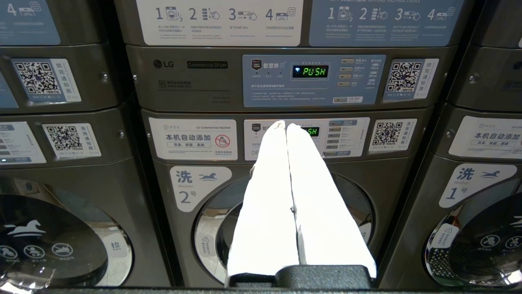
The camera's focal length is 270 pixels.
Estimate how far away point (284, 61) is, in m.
0.51
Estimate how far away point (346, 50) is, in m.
0.51
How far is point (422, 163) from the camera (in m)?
0.72
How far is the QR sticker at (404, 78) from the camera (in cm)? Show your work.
Actual size ≈ 6.1 cm
Edge pixels: (404, 62), (404, 91)
Apparent size = 91 - 62 = 29 px
Distance from the camera = focal length × actual size / apparent size = 270 × 6.1 / 29 = 56.8 cm
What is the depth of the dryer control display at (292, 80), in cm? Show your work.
Actual size ≈ 27.9 cm
Edge pixels: (243, 81), (380, 80)
Apparent size = √((380 - 243)² + (81 - 80)²) = 137 px
Distance from the camera = focal length × actual size / apparent size = 270 × 27.9 / 137 = 55.0 cm
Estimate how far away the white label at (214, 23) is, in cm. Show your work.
Actual size ≈ 28.3 cm
Edge pixels: (140, 23), (301, 23)
Apparent size = 301 - 140 = 161 px
Distance from the camera = focal length × actual size / apparent size = 270 × 28.3 / 161 = 47.5 cm
